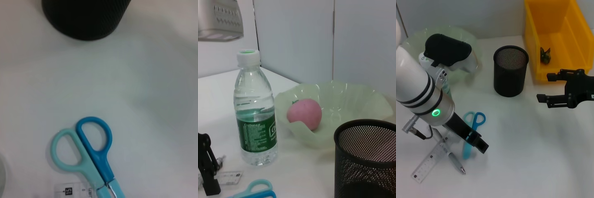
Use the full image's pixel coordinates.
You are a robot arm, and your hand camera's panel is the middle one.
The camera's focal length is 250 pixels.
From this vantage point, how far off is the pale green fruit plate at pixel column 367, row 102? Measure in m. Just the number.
0.494
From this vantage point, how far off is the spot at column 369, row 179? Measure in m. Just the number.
0.248
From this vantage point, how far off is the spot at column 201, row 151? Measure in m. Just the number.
0.283
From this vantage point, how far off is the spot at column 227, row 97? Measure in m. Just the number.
0.652
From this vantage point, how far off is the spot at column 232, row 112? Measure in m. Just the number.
0.571
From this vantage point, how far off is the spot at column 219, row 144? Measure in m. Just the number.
0.452
